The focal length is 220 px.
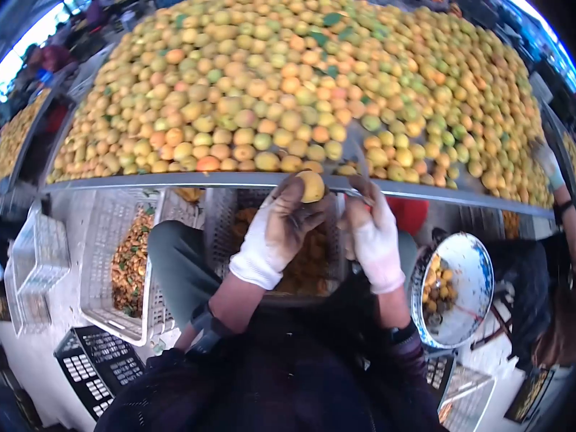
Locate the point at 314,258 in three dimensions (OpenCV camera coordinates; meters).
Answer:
(0.084, 0.133, 0.679)

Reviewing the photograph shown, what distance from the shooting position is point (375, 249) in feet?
0.777

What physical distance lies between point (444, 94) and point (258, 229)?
0.630 meters

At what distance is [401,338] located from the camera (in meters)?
0.243

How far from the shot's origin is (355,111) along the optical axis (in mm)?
464

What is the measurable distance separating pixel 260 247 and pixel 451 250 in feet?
2.210

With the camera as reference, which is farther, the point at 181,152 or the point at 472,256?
the point at 472,256

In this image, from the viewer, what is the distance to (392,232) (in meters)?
0.249

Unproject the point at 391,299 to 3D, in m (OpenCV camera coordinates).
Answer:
(0.134, 0.105, 0.247)

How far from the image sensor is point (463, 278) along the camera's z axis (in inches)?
21.77

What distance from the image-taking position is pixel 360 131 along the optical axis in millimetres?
518

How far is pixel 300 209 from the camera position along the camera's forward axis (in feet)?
1.065

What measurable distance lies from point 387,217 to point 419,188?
21.5cm

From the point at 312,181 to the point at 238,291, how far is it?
6.50 inches

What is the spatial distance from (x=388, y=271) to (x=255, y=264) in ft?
0.526

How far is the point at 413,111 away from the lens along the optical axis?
0.437m

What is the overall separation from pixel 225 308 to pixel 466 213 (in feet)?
3.455

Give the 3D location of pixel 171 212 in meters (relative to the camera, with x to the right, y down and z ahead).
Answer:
(-0.378, -0.013, 0.652)

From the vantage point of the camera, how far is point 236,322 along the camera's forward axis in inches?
10.01
